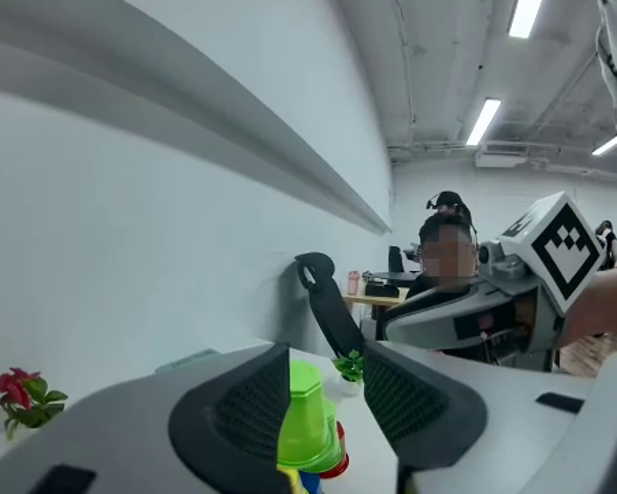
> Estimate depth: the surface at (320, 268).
About 32.9 inches
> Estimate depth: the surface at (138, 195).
About 15.0 inches
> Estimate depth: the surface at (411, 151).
About 146.4 inches
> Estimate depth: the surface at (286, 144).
About 29.0 inches
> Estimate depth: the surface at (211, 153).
About 21.4 inches
